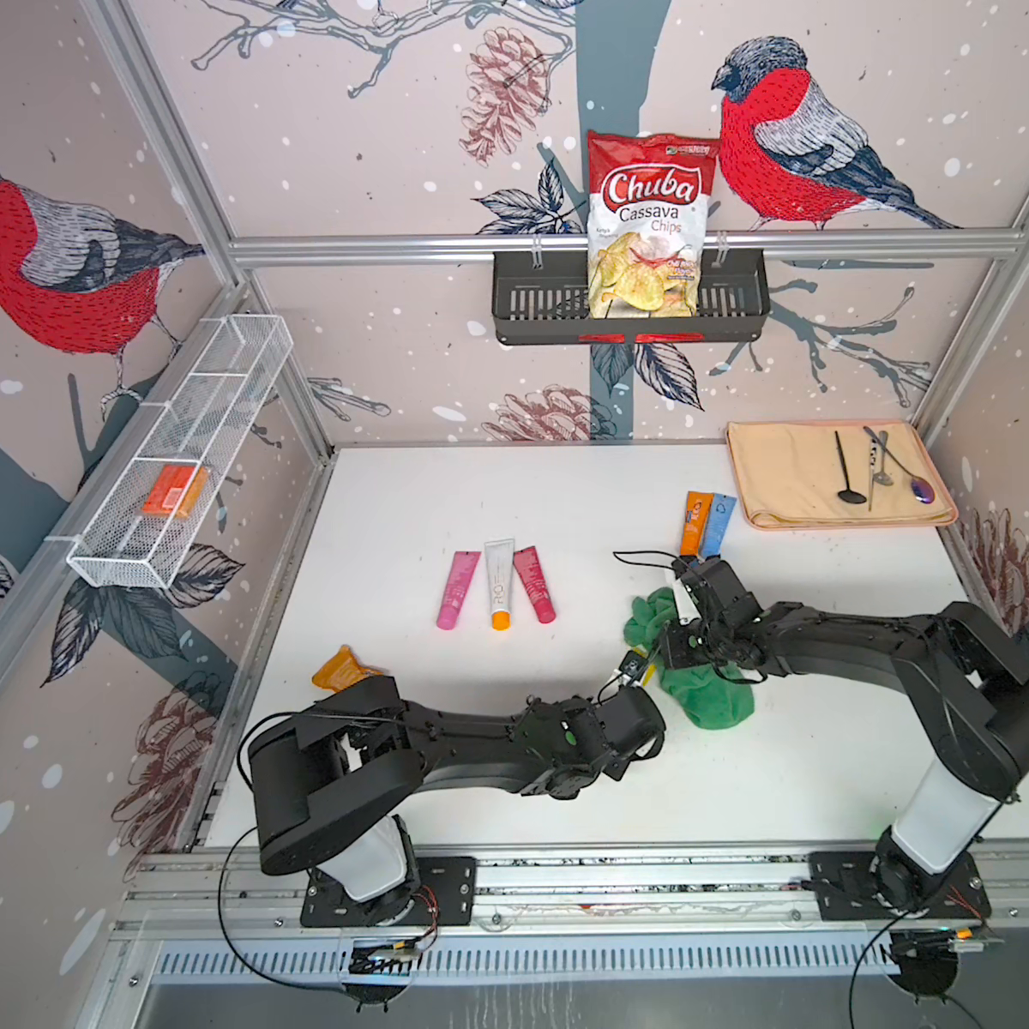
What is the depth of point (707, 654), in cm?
80.9
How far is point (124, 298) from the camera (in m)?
0.77
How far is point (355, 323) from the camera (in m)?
1.08
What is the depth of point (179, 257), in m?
0.88
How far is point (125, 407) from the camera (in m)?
0.77
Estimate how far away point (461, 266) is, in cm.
101.4
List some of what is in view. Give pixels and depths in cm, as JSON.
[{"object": "white toothpaste tube", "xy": [499, 553], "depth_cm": 105.7}, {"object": "red pink toothpaste tube", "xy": [526, 560], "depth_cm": 105.1}, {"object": "magenta toothpaste tube", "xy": [466, 562], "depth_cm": 105.5}, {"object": "Chuba cassava chips bag", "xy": [648, 195], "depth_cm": 86.2}, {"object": "pink tray", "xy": [852, 473], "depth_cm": 118.1}, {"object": "iridescent purple spoon", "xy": [923, 492], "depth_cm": 114.0}]
